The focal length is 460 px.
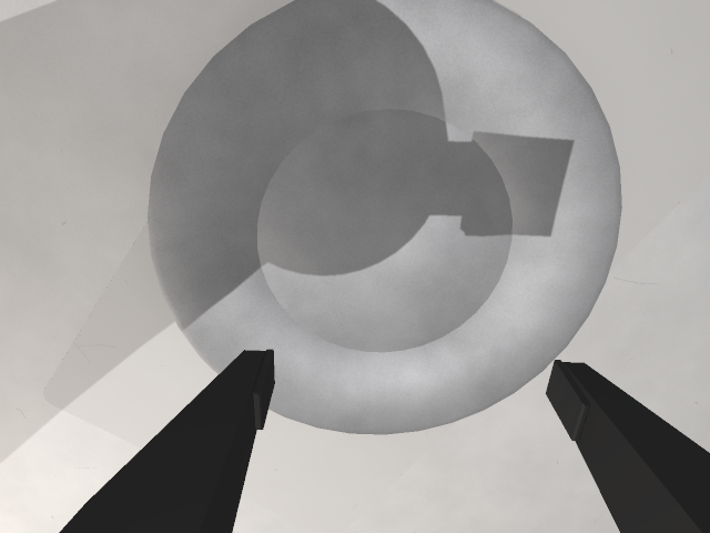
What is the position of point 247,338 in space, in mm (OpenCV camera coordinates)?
(-54, 36, 232)

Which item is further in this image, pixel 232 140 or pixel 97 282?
pixel 97 282

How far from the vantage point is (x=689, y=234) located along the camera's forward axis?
232 millimetres

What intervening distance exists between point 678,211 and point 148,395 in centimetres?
29.4

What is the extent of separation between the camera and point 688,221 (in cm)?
23.0

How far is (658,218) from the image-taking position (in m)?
0.228

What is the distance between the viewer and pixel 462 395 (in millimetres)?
249

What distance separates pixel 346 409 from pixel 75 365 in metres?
0.148

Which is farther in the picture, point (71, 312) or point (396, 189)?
point (71, 312)

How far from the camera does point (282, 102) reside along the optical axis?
0.627ft

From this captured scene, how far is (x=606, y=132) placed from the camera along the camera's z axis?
196 millimetres

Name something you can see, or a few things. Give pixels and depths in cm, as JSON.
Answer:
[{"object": "plate", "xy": [386, 208], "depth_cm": 21.6}]

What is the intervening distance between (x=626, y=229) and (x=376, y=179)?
5.07 inches

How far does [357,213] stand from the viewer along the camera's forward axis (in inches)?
8.54

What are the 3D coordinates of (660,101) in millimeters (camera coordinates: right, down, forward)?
(138, -74, 207)

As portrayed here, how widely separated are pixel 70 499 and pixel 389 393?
21.1 cm

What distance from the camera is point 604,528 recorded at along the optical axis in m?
0.313

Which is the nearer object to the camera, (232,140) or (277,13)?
(277,13)
